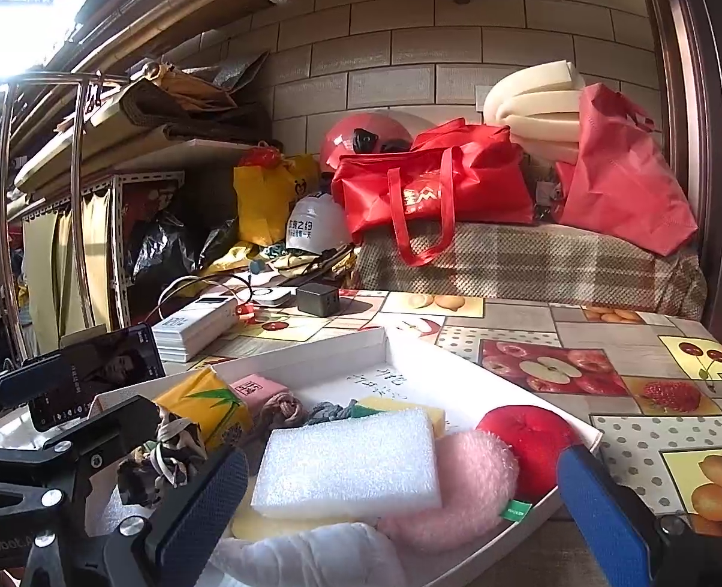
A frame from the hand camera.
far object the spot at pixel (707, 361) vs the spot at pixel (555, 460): The spot at pixel (707, 361)
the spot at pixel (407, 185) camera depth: 71.2 centimeters
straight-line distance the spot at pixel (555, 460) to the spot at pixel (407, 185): 62.7 centimeters
